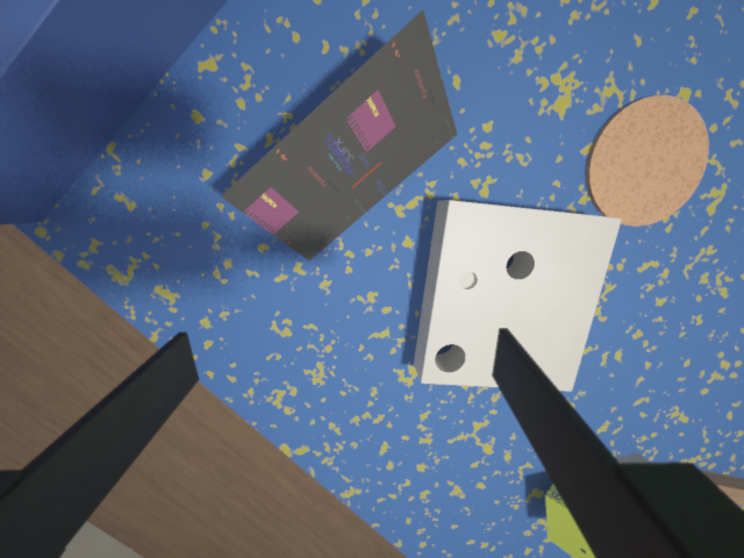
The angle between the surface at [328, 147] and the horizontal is 41°.
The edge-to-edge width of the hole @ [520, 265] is 2 centimeters.
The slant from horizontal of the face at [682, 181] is 0°.
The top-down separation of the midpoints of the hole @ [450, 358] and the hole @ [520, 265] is 9 centimeters.
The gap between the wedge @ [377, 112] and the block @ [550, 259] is 3 centimeters.
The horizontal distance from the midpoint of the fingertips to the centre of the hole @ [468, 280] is 9 centimeters.
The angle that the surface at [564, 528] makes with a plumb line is 33°.
